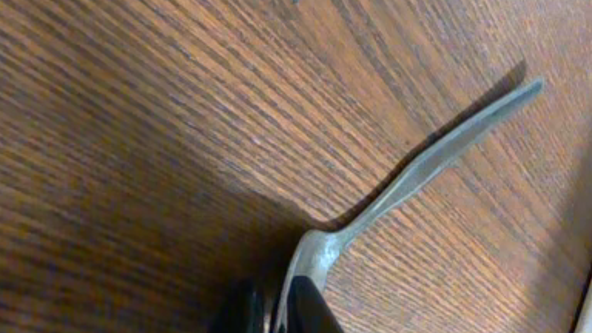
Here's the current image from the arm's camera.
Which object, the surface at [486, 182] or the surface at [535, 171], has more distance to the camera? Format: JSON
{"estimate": "surface at [535, 171]"}
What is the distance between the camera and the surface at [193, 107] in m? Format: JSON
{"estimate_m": 0.083}
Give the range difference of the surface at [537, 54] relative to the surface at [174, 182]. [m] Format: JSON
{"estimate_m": 0.085}
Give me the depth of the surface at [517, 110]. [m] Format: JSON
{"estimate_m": 0.167}
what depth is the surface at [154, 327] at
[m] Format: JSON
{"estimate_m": 0.088}
